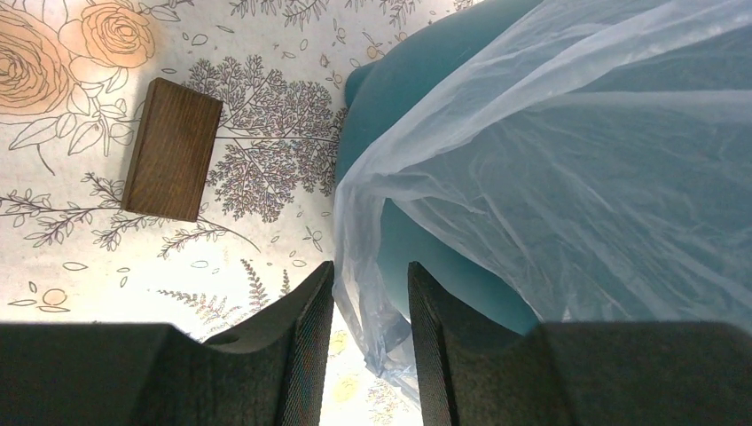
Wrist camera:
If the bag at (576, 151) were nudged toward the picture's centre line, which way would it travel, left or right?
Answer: Left.
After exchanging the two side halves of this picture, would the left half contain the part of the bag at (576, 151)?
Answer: Yes.
